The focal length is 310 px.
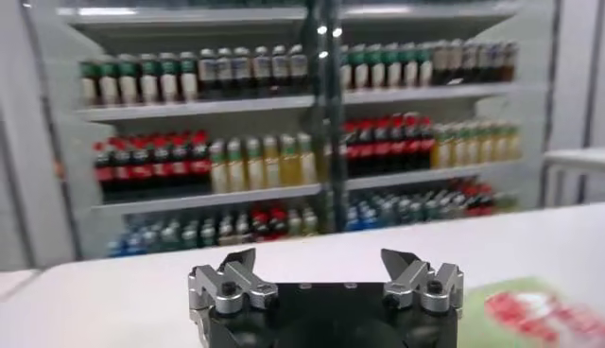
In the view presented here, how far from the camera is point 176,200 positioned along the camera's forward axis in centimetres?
120.6

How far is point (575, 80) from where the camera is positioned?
2.076 m

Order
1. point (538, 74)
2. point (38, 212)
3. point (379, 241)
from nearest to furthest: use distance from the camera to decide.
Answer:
1. point (379, 241)
2. point (538, 74)
3. point (38, 212)

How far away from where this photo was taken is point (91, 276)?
0.484 m

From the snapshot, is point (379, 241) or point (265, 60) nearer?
point (379, 241)

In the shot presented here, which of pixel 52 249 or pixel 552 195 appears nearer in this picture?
pixel 552 195

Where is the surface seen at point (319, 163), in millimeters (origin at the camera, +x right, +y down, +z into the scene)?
(70, -64, 1277)

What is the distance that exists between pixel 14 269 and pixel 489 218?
2.353m

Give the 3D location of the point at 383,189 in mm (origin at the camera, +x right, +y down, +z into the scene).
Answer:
(415, 55, 1607)

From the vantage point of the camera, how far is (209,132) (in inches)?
58.95

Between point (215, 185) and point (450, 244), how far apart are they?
3.117 feet

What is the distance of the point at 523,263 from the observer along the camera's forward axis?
1.479 feet

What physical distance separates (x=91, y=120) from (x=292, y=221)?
860mm

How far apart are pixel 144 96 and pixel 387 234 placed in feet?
3.466

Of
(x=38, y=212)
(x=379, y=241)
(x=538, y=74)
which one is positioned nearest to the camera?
(x=379, y=241)

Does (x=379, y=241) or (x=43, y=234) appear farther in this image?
(x=43, y=234)

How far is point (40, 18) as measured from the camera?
1029 millimetres

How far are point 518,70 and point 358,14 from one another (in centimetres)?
81.6

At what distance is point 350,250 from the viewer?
20.65 inches

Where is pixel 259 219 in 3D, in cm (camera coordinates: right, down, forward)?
(-18.2, 17.2, 131.3)

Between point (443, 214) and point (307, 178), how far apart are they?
25.68 inches

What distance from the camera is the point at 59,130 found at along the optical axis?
1.064 meters

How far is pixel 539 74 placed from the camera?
4.396 feet
